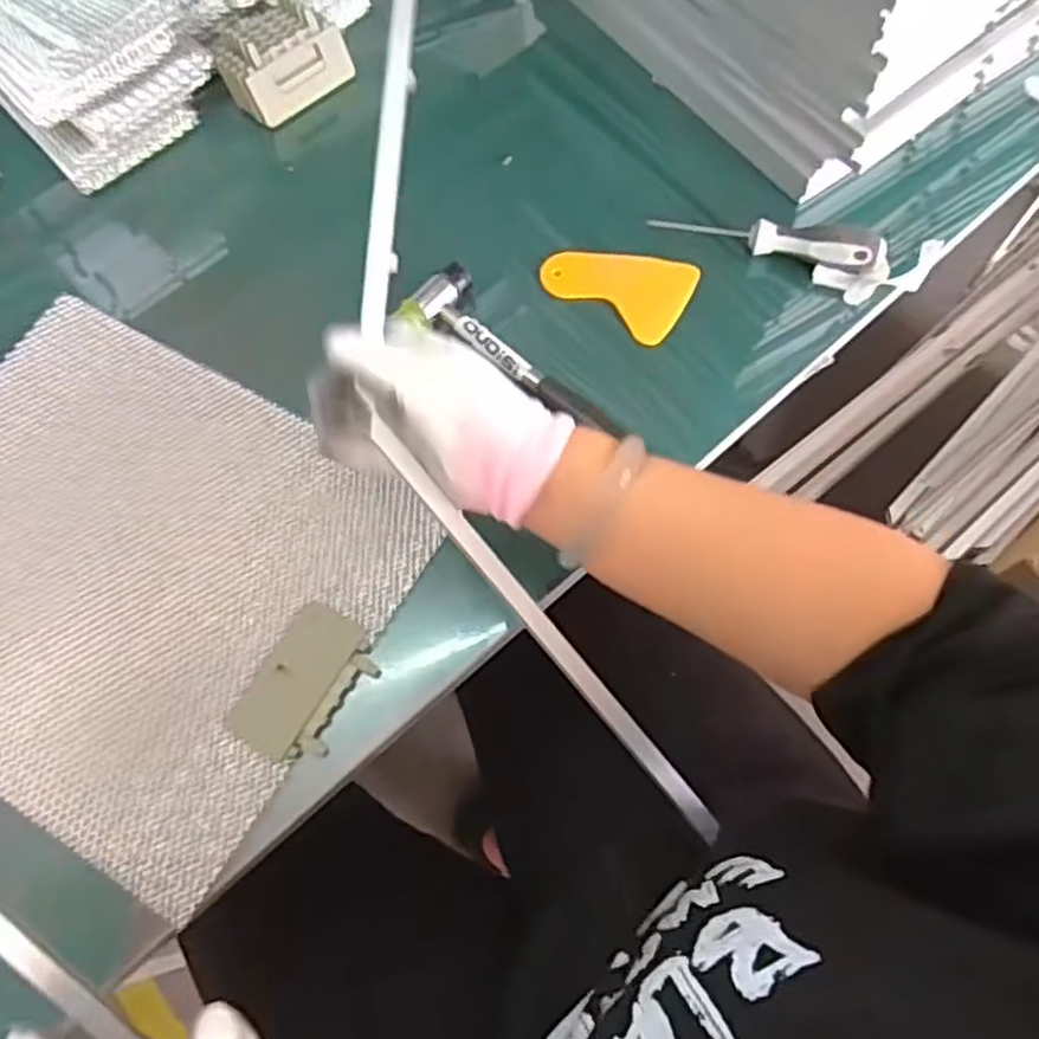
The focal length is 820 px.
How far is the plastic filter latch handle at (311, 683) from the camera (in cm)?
47.3
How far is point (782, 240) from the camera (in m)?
0.55
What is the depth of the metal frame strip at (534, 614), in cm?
45.2
